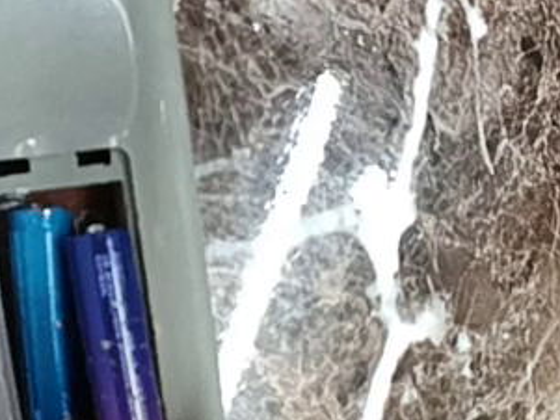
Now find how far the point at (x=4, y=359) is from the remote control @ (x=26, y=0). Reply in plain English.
The straight-line distance between the remote control @ (x=26, y=0) and the point at (x=4, y=359) is 5.6 cm.
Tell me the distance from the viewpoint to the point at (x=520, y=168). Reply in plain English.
The range from the camera to the point at (x=520, y=168) is 15.9 cm.
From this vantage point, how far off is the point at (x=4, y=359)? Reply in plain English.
Relative to the camera, the point at (x=4, y=359) sits at a depth of 9.0 cm.
